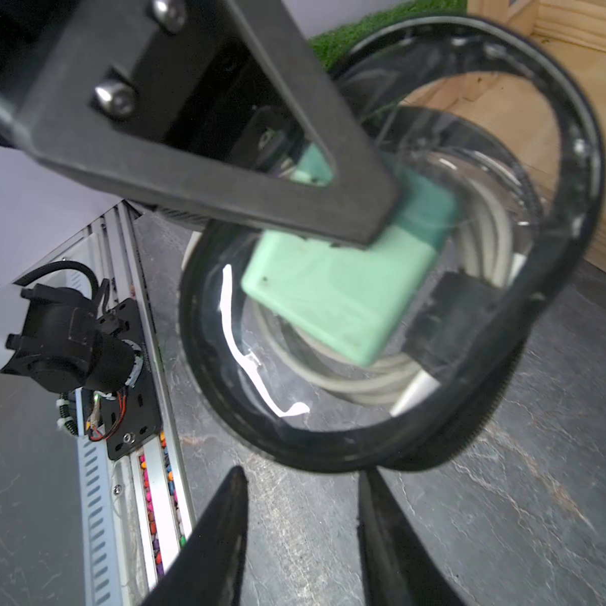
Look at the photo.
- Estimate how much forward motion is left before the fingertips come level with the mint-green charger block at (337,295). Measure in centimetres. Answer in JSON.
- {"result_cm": 1.2}
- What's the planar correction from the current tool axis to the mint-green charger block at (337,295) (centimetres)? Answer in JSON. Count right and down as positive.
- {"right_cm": 0.9, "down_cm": -5.1}
